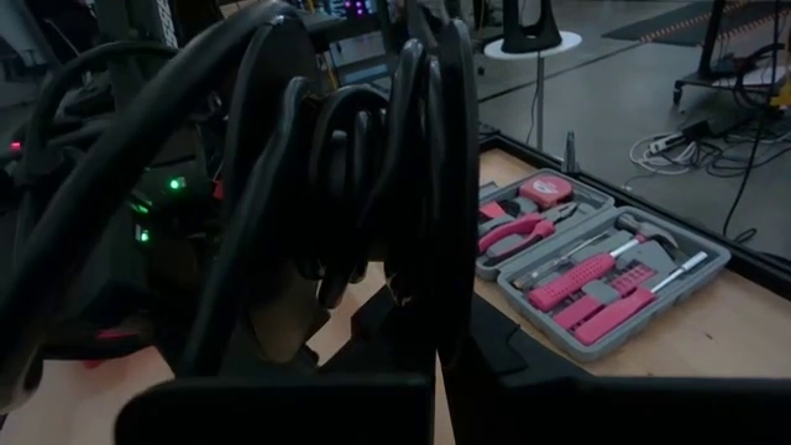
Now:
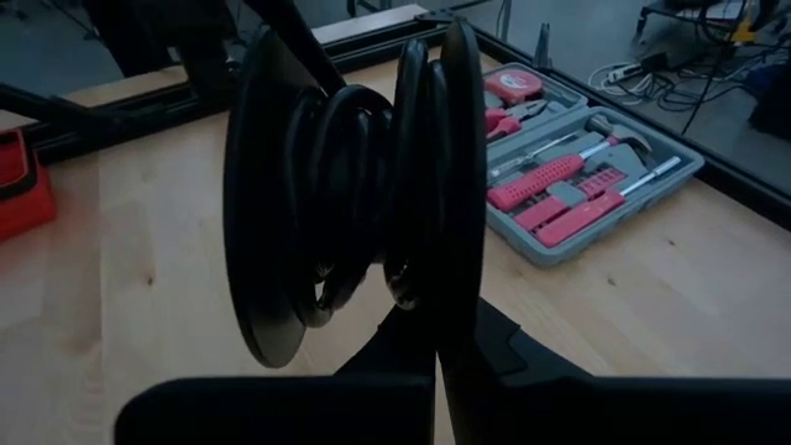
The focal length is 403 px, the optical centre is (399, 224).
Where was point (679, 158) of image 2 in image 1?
[705, 253]
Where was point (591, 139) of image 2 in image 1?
[621, 237]
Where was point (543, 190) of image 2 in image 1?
[579, 290]
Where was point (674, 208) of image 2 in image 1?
[708, 300]
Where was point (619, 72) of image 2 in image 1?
[661, 143]
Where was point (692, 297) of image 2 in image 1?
hidden
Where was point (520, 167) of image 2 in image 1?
[557, 268]
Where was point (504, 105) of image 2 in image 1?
[539, 209]
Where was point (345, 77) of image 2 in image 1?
hidden
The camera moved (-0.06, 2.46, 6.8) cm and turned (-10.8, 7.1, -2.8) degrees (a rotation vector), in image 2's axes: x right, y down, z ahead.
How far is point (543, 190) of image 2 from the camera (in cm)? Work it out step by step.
Same point in image 1: (579, 290)
Lens distortion: small
Without the rotation = (579, 290) rotated by (10.8, -7.1, 2.8) degrees = (518, 219)
Parallax in y = 219 - 190 = 29 px
Pixels from centre = 219 - 224 = -5 px
Depth = (focal length · move down - pixels from centre · move ahead) / parallax = (403 · 2.46 - (-5) · 6.8) / 29 = (991.38 - (-34)) / 29 = 1025.38 / 29 = 35.4 cm
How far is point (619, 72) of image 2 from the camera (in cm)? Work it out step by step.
Same point in image 1: (661, 143)
Lens distortion: small
Without the rotation = (661, 143) rotated by (10.8, -7.1, 2.8) degrees = (612, 81)
Parallax in y = 81 - 72 = 9 px, too small to triangulate
Depth by eye ≈ 211.6 cm
